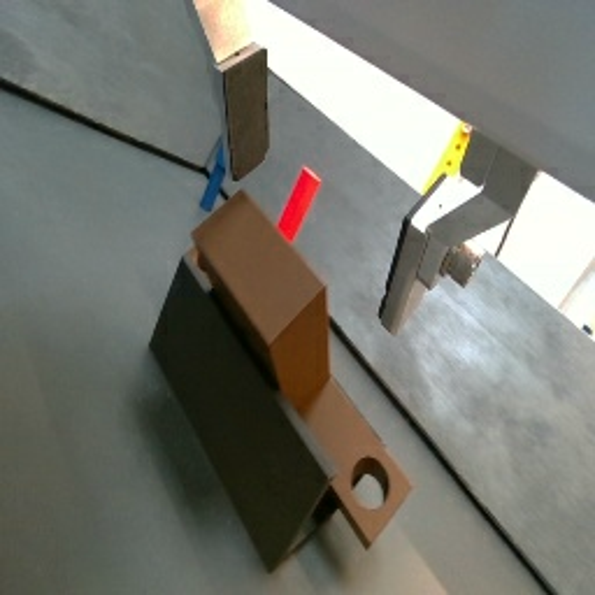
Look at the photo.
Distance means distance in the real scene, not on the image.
the point at 507,421 to the point at 147,101 straight line: 48.7 cm
the point at 238,159 vs the point at 103,84 nearer: the point at 238,159
the point at 147,101 depth from viewpoint: 45.3 cm
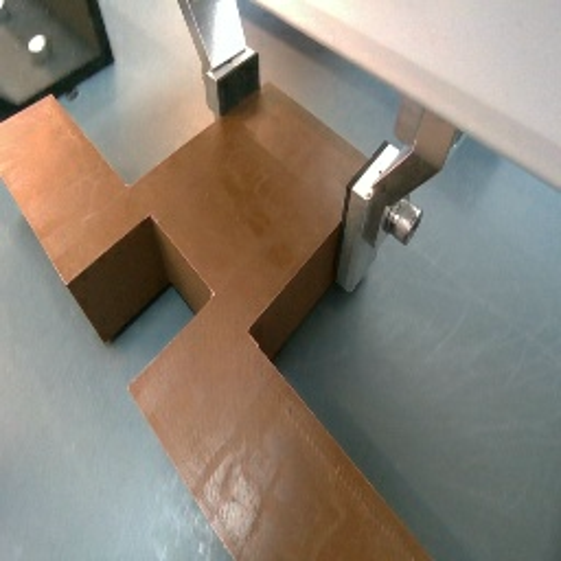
the point at 187,259 to the point at 123,325 straight line: 3.9 cm
the point at 101,82 vs the point at 303,388 nearer: the point at 303,388
the point at 187,259 depth from viewpoint: 11.6 cm
